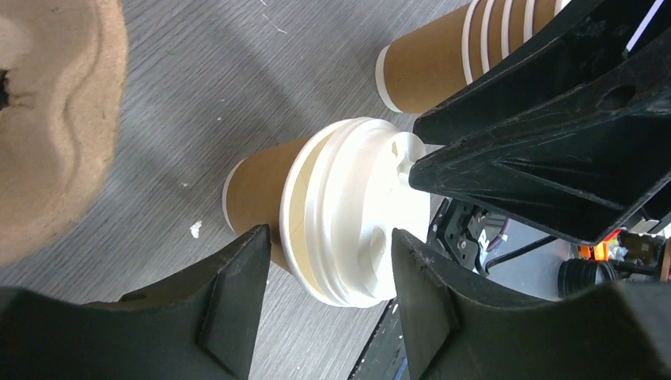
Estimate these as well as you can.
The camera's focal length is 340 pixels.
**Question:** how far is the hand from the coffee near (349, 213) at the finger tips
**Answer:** 2.0 cm

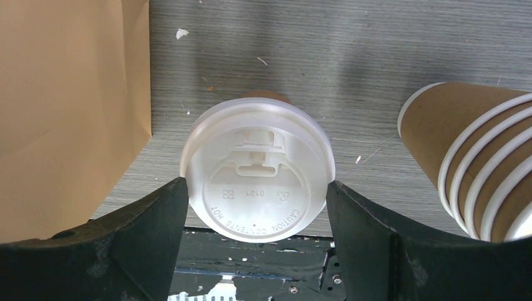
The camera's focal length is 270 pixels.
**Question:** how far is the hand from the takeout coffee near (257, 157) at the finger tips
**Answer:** 2.1 cm

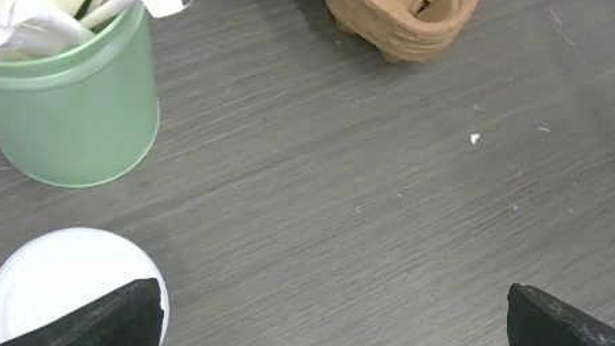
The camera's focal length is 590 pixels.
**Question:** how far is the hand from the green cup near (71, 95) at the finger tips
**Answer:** 19.1 cm

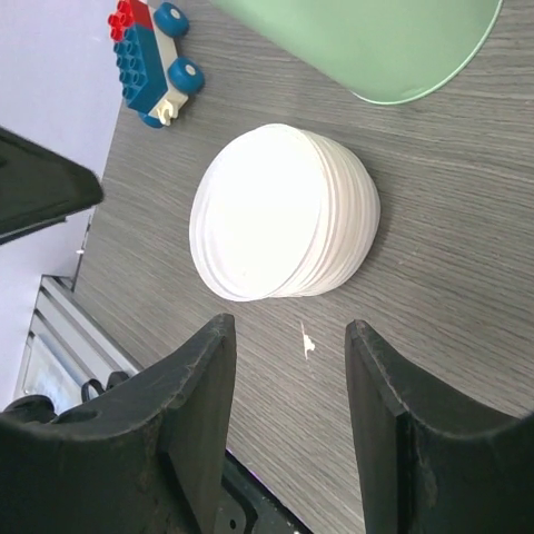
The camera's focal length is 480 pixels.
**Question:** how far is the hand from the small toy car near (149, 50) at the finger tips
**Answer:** 32.2 cm

